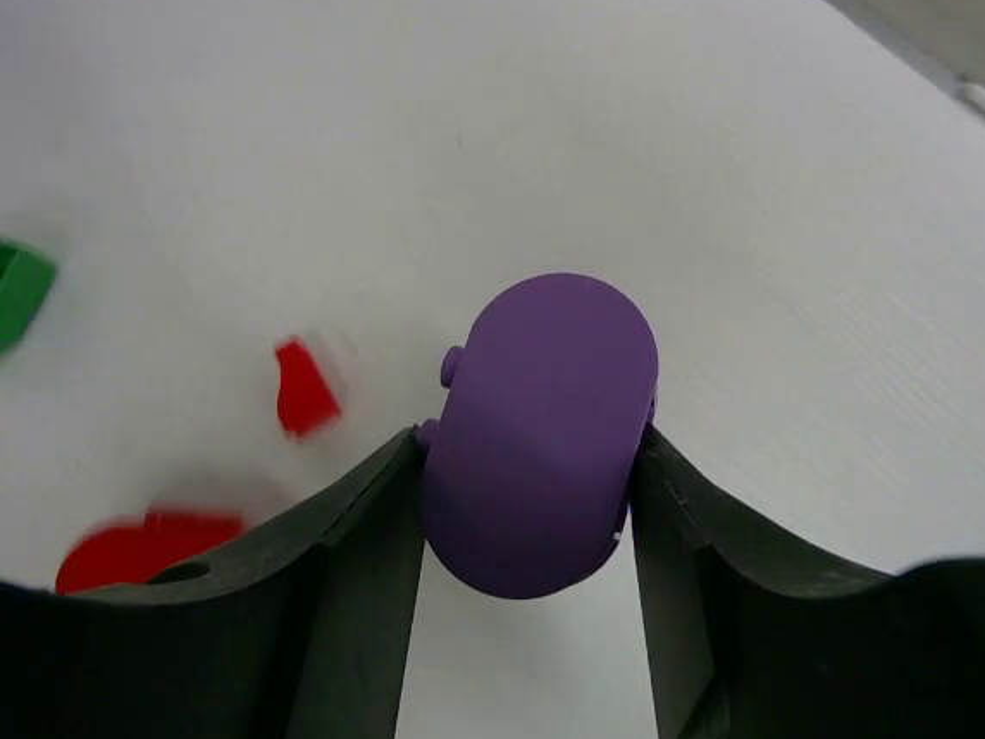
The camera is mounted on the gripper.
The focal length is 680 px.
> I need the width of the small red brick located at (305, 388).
Around 0.018 metres
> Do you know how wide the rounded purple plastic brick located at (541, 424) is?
Around 0.037 metres
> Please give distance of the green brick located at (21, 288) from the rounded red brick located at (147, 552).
Around 0.116 metres
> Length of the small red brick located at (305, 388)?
Around 0.032 metres
